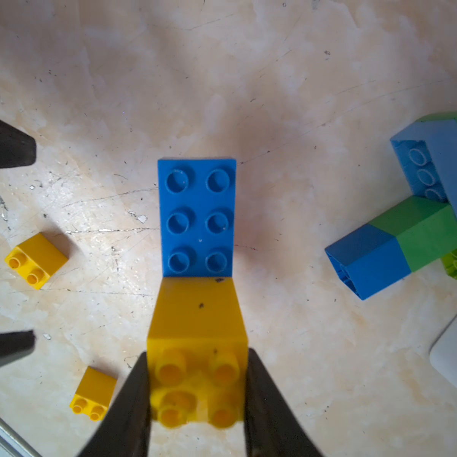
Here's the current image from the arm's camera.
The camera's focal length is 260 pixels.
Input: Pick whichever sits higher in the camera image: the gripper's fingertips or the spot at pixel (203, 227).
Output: the spot at pixel (203, 227)
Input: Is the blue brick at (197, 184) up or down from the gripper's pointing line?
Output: up
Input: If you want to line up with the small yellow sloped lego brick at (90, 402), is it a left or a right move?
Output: left
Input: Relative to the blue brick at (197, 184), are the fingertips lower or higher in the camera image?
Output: lower
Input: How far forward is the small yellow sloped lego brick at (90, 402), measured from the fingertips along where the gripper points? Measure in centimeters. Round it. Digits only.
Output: 7
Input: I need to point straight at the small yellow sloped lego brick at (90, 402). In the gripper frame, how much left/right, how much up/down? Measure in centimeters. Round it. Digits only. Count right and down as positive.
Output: (-9, 14)
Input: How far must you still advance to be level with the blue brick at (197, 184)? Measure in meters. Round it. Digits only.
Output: 0.04
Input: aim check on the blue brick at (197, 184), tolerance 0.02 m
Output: no
